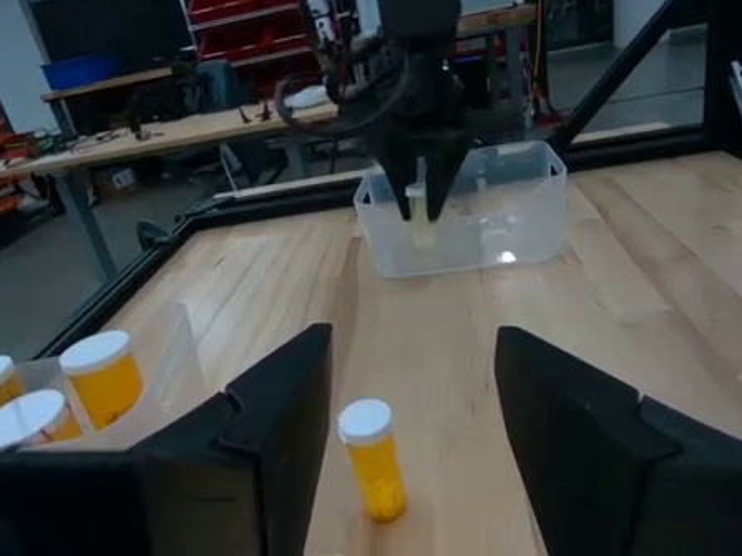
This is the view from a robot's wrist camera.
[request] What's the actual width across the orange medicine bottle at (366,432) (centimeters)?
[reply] Best guess: 2.2 centimeters.
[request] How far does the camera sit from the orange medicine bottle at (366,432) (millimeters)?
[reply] I'd say 255 millimeters.
